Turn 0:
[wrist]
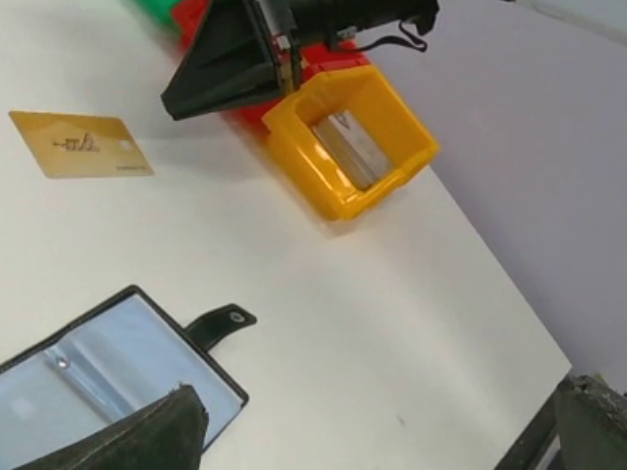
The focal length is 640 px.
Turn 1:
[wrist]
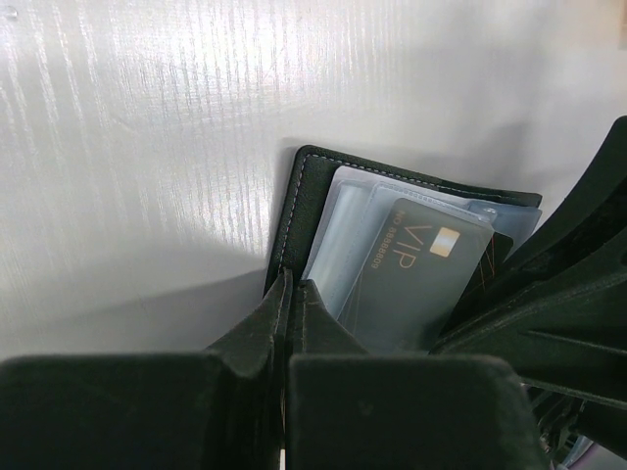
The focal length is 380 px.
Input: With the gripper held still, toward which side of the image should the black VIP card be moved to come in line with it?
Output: Left.
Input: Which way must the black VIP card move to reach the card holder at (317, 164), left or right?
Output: Left.
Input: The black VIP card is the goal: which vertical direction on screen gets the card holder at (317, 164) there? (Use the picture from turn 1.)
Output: Down.
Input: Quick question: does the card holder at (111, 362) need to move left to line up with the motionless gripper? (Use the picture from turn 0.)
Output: No.
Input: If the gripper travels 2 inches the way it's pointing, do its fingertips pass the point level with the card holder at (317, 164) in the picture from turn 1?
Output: Yes.
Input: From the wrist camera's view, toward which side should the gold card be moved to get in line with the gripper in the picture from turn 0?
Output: Right.
